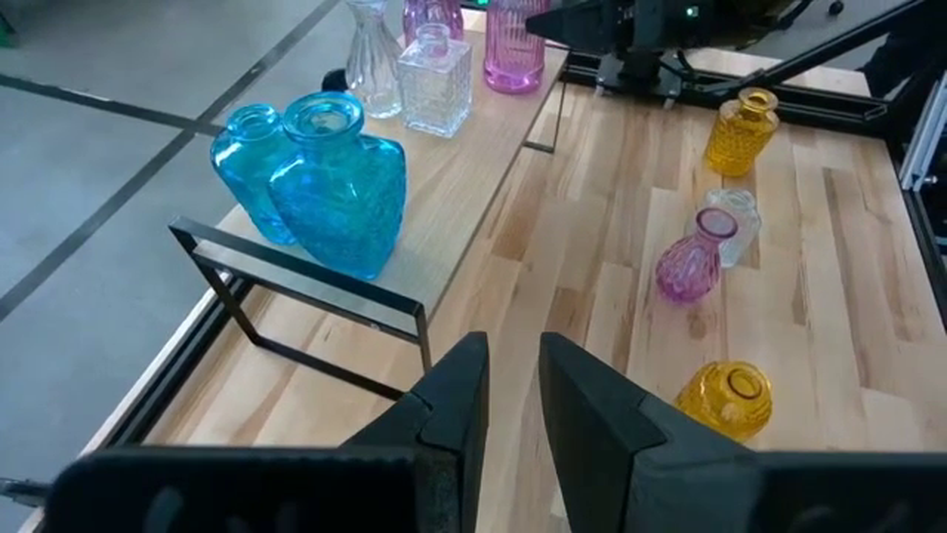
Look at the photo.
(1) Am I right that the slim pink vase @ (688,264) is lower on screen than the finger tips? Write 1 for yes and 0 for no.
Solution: 0.
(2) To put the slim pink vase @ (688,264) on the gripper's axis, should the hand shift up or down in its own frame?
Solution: Down.
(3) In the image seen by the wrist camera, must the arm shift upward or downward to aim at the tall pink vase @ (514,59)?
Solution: Up.
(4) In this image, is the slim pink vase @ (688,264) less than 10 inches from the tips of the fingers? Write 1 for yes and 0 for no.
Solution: 0
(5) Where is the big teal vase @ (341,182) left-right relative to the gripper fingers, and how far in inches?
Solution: Left 4 inches.
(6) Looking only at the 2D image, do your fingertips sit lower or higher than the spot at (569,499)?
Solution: Higher.
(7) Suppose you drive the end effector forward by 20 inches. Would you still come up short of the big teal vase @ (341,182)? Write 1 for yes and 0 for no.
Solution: 0
